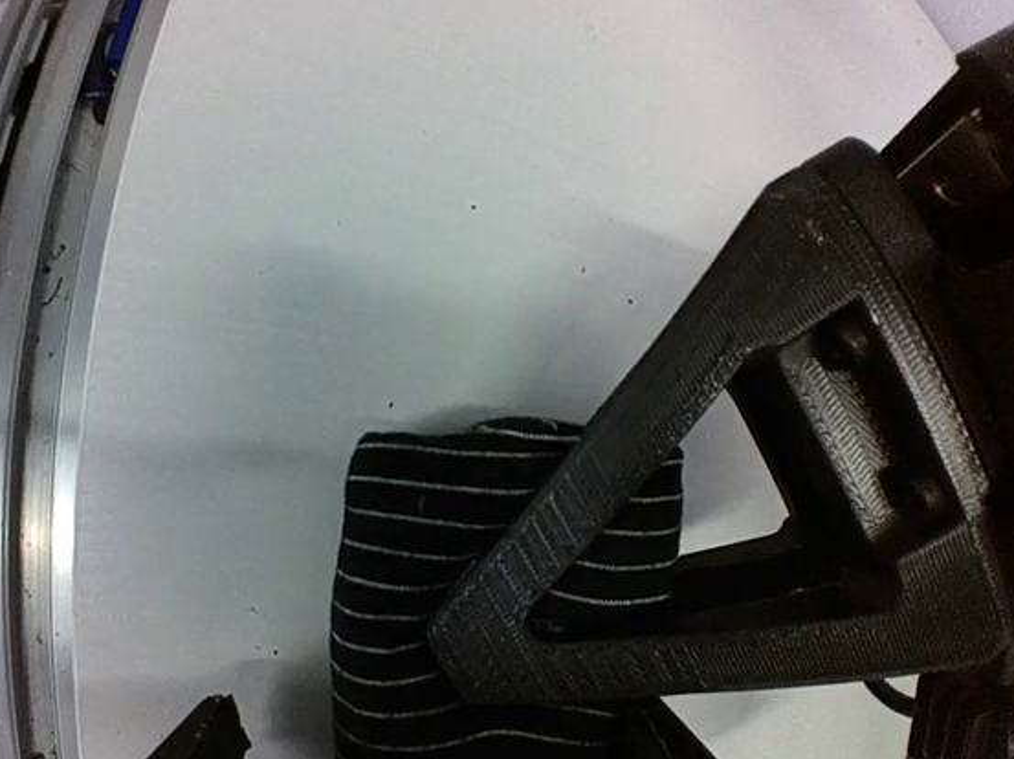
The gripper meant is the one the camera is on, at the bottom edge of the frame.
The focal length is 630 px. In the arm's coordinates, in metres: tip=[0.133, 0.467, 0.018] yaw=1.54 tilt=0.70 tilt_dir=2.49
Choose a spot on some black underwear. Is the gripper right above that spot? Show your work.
Black underwear: at (396, 593)
Where the gripper would land: (368, 687)
Gap right in the picture ≈ -0.005 m, after correcting for the viewing angle (in raw pixels, the point is right of the landing spot)
Gap up in the picture ≈ 0.025 m
Picture right, in the arm's axes = (cos(yaw), sin(yaw)) = (cos(1.54), sin(1.54)) = (0.031, 1.000)
Picture up, in the arm's axes = (-sin(yaw), cos(yaw)) = (-1.000, 0.031)
Move = gap right × picture right + gap up × picture up = -0.005 × (0.031, 1.000) + 0.025 × (-1.000, 0.031) = (-0.025, -0.004) m
Target = tip + move = (0.133, 0.467) + (-0.025, -0.004) = (0.108, 0.463) m
Distance to move = √((-0.025)² + (-0.004)²) = 0.025 m
Lined up (within 0.02 m)? 0.025 ≥ 0.02, so no
